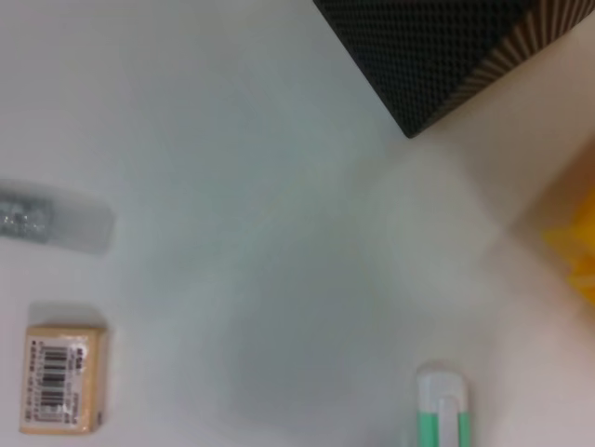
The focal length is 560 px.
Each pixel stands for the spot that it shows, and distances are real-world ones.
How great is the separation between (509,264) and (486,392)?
4.3 cm

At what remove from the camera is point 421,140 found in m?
0.192

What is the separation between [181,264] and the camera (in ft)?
0.609

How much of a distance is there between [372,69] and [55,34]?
0.107m

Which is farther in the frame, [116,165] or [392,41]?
[116,165]

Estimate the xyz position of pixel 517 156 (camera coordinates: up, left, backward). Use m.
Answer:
(0.023, -0.072, -0.192)

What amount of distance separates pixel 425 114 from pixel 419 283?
0.057 m

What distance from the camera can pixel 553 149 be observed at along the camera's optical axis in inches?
7.58

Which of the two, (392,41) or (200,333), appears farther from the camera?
(200,333)

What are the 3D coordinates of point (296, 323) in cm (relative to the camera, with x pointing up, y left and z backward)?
(-3.2, 0.3, -18.5)

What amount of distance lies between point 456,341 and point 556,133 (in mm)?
78

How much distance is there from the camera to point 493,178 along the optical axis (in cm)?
19.1

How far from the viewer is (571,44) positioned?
0.196 m

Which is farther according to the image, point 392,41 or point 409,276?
point 409,276

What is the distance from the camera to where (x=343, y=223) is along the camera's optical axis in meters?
0.188

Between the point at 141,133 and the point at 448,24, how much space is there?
0.359ft

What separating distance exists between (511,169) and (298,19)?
0.291 feet

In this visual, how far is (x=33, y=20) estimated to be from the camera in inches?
7.55

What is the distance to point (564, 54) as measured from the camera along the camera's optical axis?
0.642ft

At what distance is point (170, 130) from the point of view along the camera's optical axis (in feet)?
0.623

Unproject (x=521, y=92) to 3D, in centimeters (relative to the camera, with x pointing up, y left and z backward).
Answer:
(4.5, -7.4, -19.4)
